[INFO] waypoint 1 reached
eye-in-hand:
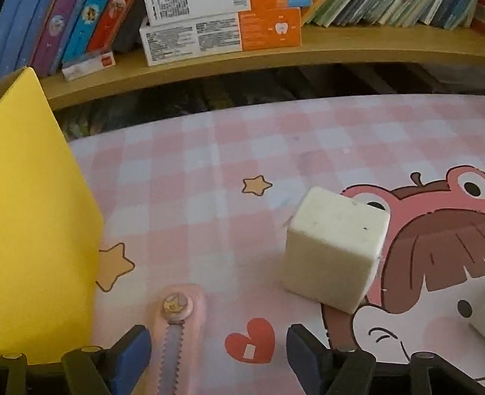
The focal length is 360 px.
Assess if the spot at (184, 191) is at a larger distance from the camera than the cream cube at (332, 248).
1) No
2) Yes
2
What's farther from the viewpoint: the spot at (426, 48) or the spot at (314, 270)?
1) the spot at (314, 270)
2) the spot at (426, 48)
2
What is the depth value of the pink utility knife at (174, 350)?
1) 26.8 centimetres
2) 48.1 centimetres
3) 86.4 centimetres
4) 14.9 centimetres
4
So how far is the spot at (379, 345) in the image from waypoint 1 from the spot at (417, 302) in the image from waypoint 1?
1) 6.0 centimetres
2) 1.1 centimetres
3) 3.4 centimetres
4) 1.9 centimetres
3
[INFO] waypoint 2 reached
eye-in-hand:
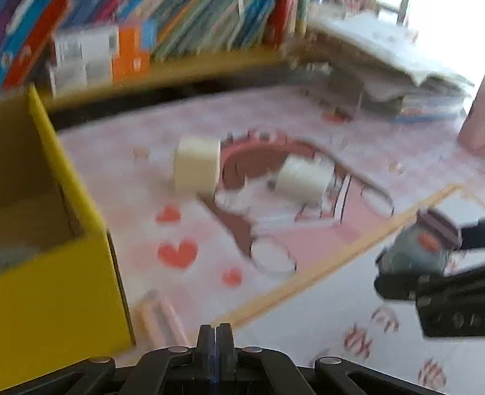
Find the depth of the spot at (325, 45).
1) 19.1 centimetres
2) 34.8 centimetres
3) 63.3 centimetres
3
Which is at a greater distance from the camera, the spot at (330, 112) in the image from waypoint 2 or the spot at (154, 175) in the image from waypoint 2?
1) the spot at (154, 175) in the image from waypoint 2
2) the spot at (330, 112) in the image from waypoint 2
2
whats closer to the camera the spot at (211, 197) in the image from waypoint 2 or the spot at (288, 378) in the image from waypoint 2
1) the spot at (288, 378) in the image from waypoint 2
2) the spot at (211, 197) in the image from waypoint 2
1
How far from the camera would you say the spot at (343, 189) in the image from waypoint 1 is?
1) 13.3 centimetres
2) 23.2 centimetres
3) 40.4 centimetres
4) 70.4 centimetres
2
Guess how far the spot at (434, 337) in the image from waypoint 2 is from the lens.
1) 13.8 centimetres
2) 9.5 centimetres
1
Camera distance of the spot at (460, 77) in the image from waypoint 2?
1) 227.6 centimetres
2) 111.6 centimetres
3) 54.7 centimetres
3
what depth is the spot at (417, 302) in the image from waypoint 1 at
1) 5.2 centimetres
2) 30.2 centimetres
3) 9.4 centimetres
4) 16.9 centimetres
4
